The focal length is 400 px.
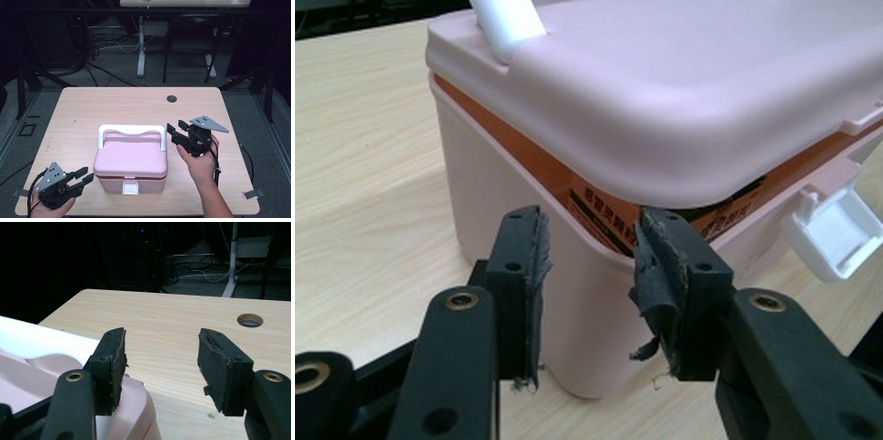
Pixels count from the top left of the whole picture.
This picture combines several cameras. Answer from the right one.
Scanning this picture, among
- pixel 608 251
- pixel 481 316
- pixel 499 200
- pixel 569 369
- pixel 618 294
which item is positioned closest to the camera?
pixel 481 316

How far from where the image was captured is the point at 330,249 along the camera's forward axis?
0.832ft

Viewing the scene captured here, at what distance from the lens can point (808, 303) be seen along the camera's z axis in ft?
0.942

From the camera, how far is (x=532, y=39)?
14.6cm

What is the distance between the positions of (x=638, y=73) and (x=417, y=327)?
0.615 ft

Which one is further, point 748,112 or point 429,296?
point 429,296

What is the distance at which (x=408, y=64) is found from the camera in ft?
1.443

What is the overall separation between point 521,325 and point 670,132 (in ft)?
0.231

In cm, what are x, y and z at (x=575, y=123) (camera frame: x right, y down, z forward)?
(-0.5, -3.1, 13.0)

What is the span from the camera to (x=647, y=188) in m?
0.112

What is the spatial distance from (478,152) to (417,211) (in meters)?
0.147

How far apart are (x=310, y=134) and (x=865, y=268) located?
1.543 feet

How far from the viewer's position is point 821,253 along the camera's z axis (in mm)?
174

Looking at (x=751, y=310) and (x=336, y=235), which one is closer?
(x=751, y=310)

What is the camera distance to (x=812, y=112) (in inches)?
5.84

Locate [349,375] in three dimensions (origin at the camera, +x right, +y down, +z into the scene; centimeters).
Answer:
(-3.4, 2.2, 5.3)

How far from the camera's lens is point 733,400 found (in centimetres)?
7.3
